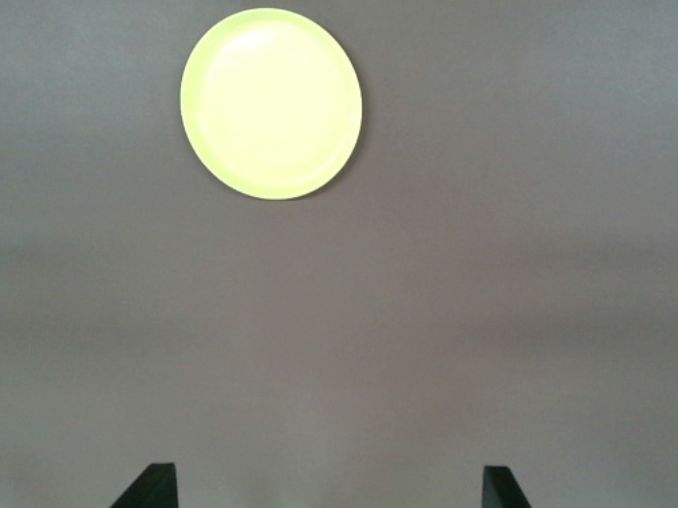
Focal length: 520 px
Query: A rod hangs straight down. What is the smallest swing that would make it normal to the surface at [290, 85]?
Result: 2 deg
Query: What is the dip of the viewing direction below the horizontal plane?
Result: 75 deg
